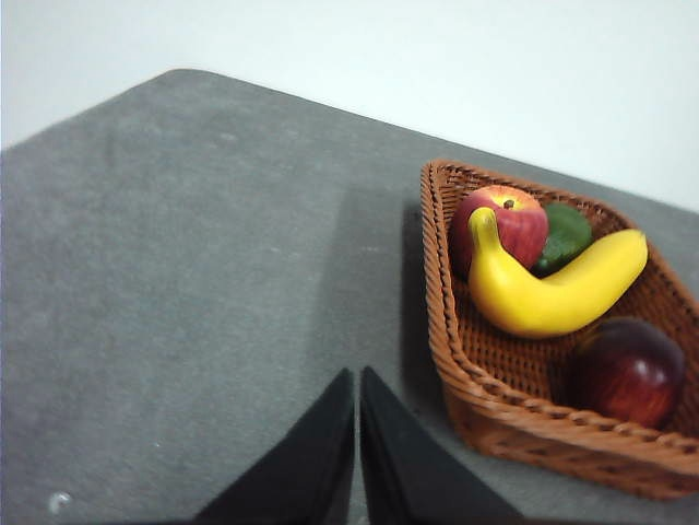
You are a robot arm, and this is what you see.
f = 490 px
**Would choosing the red apple @ <513, 224> be an error if the request was for whichever of the red apple @ <513, 224> and the plum @ <629, 372> is further right in the image?**
yes

**If a portrait-mode effect kept the foreground crisp and blurred the background, which of the plum @ <629, 372> or the dark green fruit @ <569, 235> would end up sharper?**
the plum

**If they were exactly equal in size, which would fill less of the frame: the dark green fruit @ <569, 235> or the plum @ <629, 372>?**
the dark green fruit

